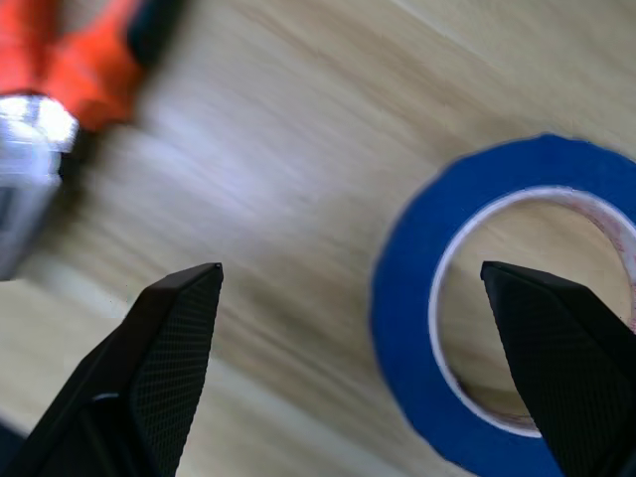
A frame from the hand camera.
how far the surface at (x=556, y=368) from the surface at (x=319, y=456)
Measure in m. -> 0.094 metres
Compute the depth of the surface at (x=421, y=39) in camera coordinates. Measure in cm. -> 13.7 centimetres
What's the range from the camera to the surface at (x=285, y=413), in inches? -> 5.3 inches
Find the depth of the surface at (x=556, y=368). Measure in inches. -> 2.8 inches
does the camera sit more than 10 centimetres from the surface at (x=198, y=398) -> no
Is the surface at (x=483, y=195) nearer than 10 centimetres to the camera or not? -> no
